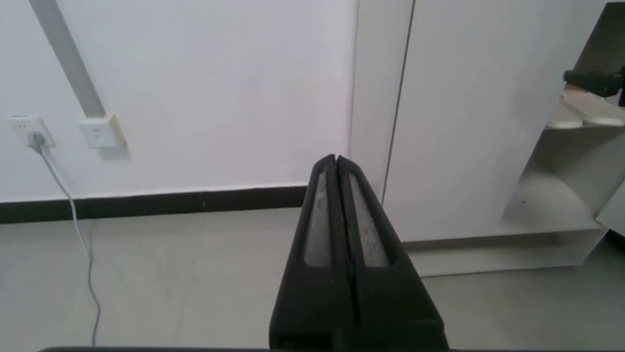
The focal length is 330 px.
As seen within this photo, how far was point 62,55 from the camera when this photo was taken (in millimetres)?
528

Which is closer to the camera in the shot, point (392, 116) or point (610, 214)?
point (392, 116)

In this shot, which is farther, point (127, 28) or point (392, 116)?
point (127, 28)

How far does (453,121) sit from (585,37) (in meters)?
0.167

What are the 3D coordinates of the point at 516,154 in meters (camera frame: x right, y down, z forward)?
(0.294, -0.030, 0.474)

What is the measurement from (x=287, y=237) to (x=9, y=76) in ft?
1.894

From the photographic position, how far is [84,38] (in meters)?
0.533

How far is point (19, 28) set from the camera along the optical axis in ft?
1.690

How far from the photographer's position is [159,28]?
0.536 metres

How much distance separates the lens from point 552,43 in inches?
14.89

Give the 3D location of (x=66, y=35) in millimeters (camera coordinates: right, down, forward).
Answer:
(-397, -226, 520)

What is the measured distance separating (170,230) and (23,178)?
311mm

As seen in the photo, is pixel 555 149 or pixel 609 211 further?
pixel 555 149

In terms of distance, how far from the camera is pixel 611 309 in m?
0.605

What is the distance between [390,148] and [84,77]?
52.7 centimetres

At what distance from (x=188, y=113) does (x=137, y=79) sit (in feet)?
0.334

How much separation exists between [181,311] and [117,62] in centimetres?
45.3

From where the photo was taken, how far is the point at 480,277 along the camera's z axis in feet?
2.131

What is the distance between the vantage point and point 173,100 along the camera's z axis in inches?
23.75

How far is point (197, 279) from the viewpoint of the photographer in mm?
630

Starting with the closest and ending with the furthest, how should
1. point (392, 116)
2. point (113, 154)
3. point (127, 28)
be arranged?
point (392, 116), point (127, 28), point (113, 154)

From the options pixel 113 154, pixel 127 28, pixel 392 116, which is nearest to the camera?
pixel 392 116

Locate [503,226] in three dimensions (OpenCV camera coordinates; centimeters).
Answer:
(34.7, 9.1, 59.5)
